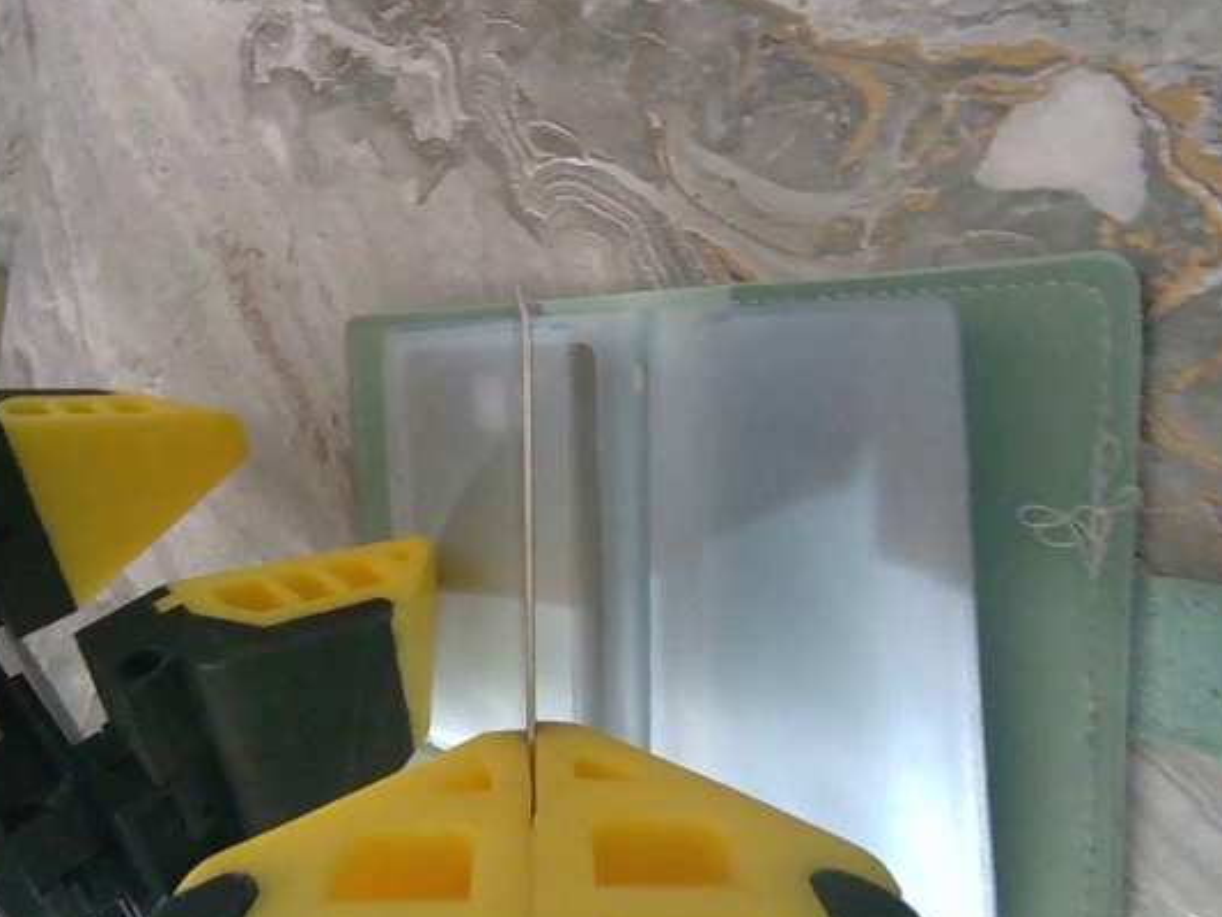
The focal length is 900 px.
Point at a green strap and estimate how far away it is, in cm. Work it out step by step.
Location: (1195, 626)
Endpoints: (1193, 582), (1193, 745)
Size in the image = 745 - 582 = 163 px
Physical size ≈ 2.1 cm
Depth = focal length × physical size / size in the image = 900 × 2.1 / 163 = 11.6 cm
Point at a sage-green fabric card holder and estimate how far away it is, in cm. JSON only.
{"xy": [1048, 327], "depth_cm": 12.3}
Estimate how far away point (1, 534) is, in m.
0.21
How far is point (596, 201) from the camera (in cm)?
17.7
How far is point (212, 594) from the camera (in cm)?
15.3
